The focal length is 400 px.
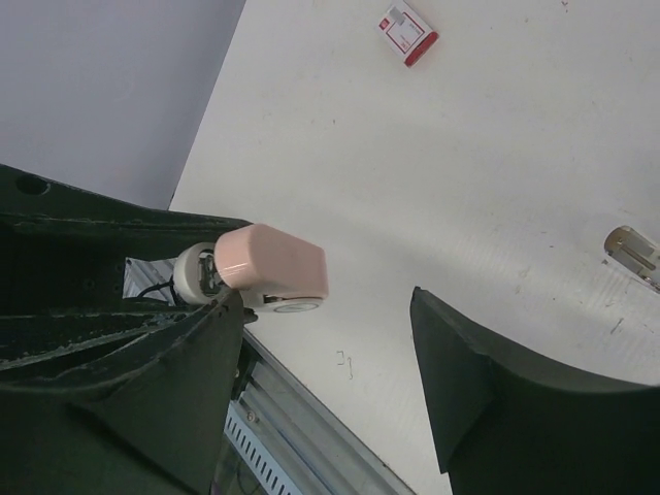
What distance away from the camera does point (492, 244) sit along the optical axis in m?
0.32

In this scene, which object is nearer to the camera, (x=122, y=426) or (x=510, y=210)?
(x=122, y=426)

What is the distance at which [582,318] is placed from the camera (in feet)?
0.91

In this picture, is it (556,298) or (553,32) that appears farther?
(553,32)

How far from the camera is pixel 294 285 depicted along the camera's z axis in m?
0.15

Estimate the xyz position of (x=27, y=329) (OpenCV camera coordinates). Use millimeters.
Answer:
(-99, 26, 130)

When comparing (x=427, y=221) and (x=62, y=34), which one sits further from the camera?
(x=62, y=34)

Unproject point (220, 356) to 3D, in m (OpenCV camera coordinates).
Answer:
(-0.032, 0.031, 0.116)

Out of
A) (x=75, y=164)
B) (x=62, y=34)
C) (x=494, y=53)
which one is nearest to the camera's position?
(x=494, y=53)

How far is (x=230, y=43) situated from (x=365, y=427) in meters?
0.64

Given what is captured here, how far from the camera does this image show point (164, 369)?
0.08 metres

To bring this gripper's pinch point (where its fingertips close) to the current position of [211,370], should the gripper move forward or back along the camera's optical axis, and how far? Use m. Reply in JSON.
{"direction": "back", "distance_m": 0.041}

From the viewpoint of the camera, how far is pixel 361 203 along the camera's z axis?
1.363ft

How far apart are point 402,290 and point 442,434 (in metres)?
0.26

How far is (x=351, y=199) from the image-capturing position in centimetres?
42.5

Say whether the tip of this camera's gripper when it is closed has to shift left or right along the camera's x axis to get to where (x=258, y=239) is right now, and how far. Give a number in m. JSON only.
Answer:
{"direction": "left", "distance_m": 0.025}

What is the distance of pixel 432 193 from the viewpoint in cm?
36.5

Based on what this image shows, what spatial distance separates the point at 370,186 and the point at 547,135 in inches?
6.49

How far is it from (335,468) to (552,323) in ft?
0.80

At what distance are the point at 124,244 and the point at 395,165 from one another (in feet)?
0.95

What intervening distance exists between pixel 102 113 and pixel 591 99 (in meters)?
0.66

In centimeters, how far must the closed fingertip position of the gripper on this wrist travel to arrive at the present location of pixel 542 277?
21.6

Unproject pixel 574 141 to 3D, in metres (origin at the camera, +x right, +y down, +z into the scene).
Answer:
(0.181, -0.081, 0.296)

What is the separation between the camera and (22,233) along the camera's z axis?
0.463ft

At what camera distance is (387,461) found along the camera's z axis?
352 mm

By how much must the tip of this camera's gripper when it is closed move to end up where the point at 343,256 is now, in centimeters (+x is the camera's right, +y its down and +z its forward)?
(1.4, -1.1, 27.0)

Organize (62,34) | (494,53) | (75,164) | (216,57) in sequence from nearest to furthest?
(494,53) < (62,34) < (75,164) < (216,57)
